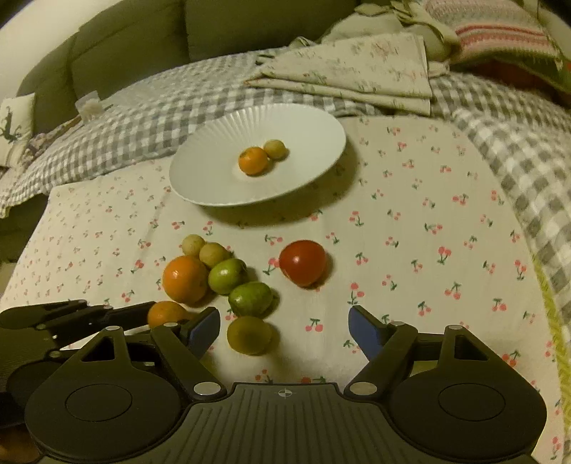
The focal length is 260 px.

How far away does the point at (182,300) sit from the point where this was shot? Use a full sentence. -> From the viewpoint of this photo, the point at (182,300) is 206 mm away.
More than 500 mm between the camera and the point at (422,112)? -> nope
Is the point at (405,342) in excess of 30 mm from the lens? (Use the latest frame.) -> yep
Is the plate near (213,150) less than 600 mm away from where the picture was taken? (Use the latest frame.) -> yep
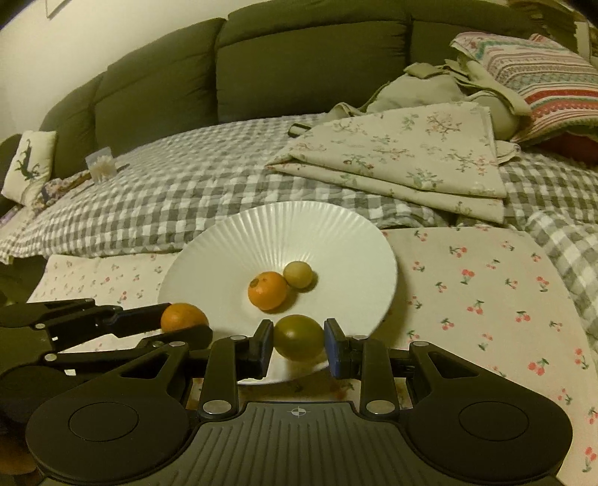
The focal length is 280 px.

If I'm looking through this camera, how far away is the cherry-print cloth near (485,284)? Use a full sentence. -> The cherry-print cloth near (485,284) has a depth from the camera of 208 mm.
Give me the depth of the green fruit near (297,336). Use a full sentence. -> The green fruit near (297,336) appears at a camera distance of 131 mm.
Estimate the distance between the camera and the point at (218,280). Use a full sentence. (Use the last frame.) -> The image puts the point at (218,280) at a depth of 270 mm.
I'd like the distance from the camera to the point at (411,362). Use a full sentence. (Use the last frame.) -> The camera sees the point at (411,362) at a depth of 83 mm.
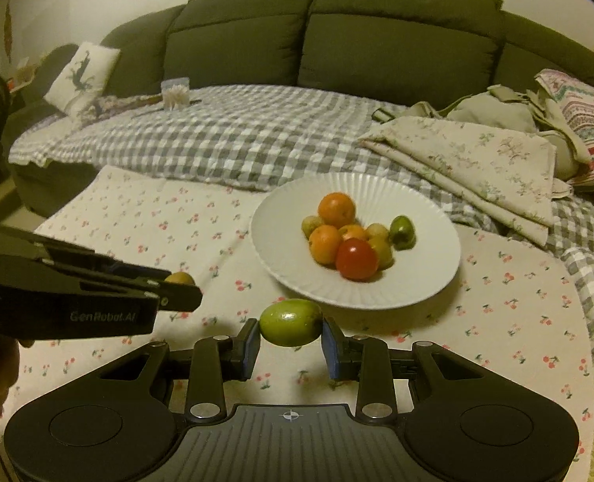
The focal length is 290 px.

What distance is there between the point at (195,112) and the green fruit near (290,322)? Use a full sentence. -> The point at (195,112) and the green fruit near (290,322) sit about 545 mm from each other.
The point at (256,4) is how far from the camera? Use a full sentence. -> The range from the camera to the point at (256,4) is 763 mm.
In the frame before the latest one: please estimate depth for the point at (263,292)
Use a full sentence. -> The distance between the lens and the point at (263,292) is 235 mm.
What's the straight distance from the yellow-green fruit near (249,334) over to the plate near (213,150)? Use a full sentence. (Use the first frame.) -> A string stretched from the yellow-green fruit near (249,334) to the plate near (213,150) would measure 255 mm.
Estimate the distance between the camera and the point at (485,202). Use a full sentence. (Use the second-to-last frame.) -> Along the camera's viewing axis, the point at (485,202) is 256 mm out.
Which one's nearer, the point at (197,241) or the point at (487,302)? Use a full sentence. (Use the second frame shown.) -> Between the point at (197,241) and the point at (487,302), the one closer to the camera is the point at (487,302).
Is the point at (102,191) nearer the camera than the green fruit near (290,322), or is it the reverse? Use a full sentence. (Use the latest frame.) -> Between the green fruit near (290,322) and the point at (102,191), the nearer to the camera turns out to be the green fruit near (290,322).
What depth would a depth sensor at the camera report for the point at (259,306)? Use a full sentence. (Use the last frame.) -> The z-distance from the camera to the point at (259,306) is 258 mm.
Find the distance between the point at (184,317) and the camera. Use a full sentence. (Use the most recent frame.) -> From the lens, the point at (184,317) is about 247 mm away.
